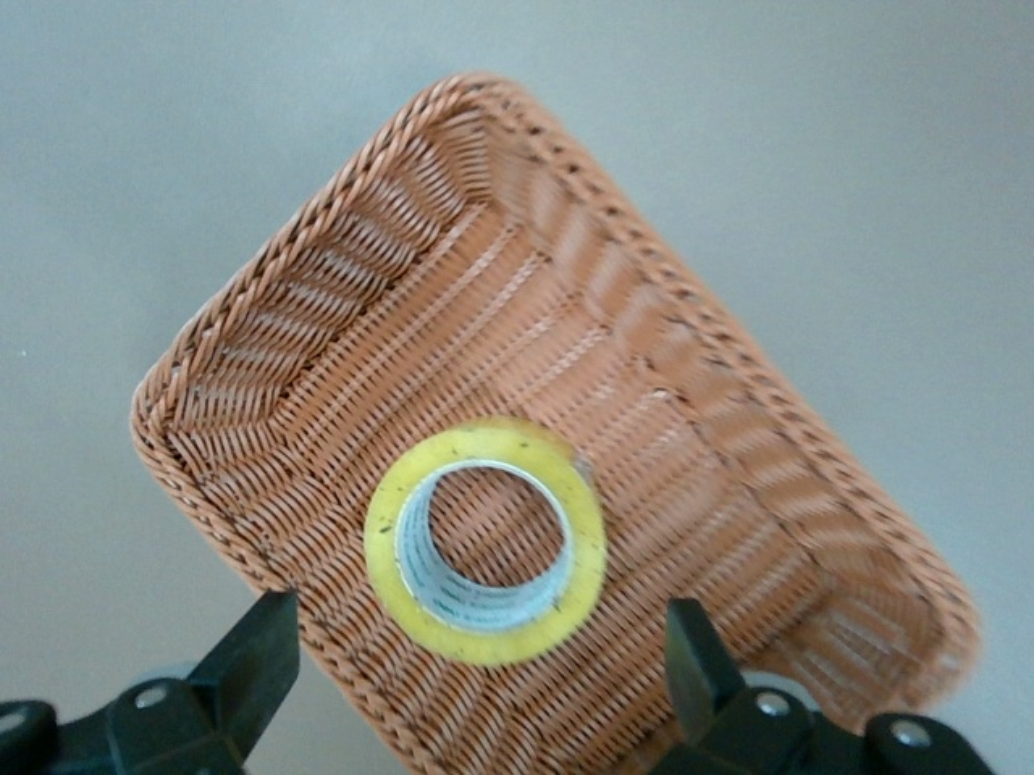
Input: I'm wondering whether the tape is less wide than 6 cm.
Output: No.
